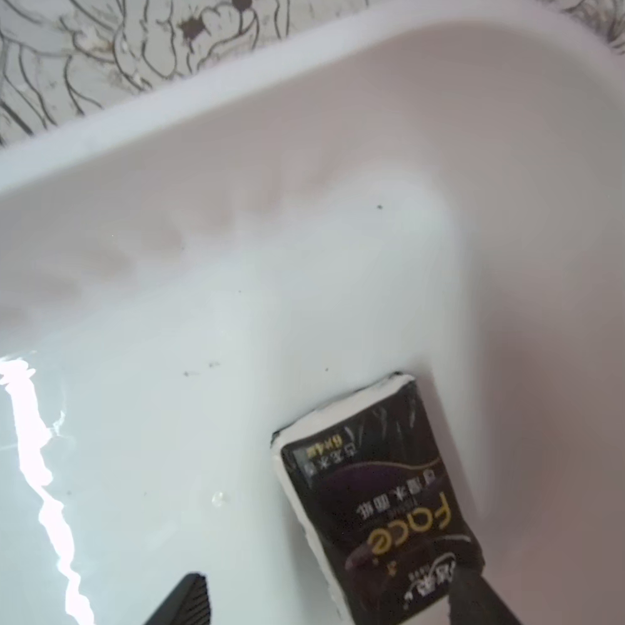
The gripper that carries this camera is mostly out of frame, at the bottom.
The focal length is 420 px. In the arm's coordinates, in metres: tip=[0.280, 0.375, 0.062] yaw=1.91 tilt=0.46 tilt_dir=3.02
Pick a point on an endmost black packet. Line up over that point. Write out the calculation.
Endmost black packet: pixel (360, 468)
Spot straight below the gripper: (314, 539)
Offset right in the image: about 0.013 m
Offset up in the image: about 0.019 m
Image right, in the arm's axes = (cos(yaw), sin(yaw)) = (cos(1.91), sin(1.91)) = (-0.333, 0.943)
Image up, in the arm's axes = (-sin(yaw), cos(yaw)) = (-0.943, -0.333)
Move = offset right * image right + offset up * image up = 0.013 * (-0.333, 0.943) + 0.019 * (-0.943, -0.333) = (-0.022, 0.006) m
Goal = tip + move = (0.280, 0.375) + (-0.022, 0.006) = (0.258, 0.381) m
Length of the move = sqrt((-0.022)^2 + 0.006^2) = 0.023 m
Lined up to begin with (within 0.02 m)? 0.023 >= 0.02, so no
